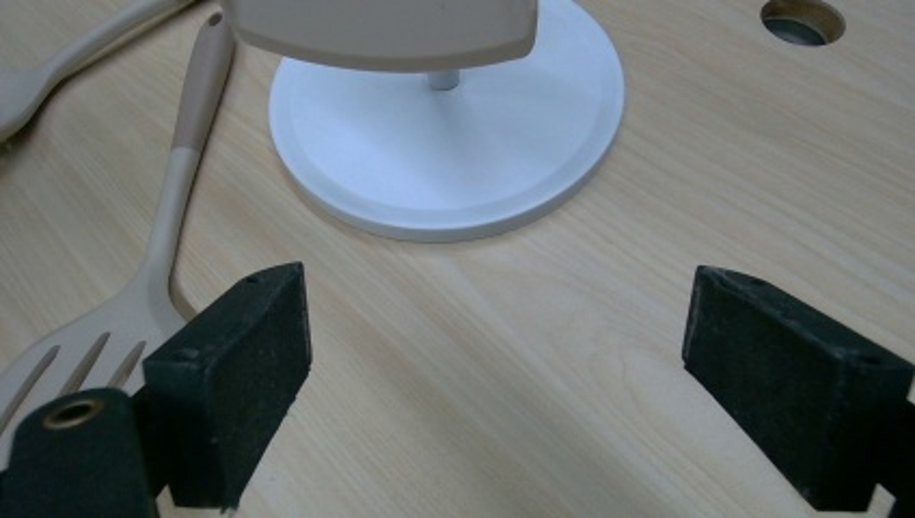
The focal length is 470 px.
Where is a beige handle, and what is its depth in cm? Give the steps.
Position in the image: (214, 46)
Opposite edges: (185, 78), (221, 86)
Apparent size = sqrt((221 - 185)^2 + (86 - 78)^2) = 37 px
Actual size ≈ 2.2 cm
Distance from the camera = focal length * actual size / apparent size = 470 * 2.2 / 37 = 27.9 cm
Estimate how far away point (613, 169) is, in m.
0.253
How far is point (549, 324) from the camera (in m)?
0.216
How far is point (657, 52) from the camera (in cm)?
28.9
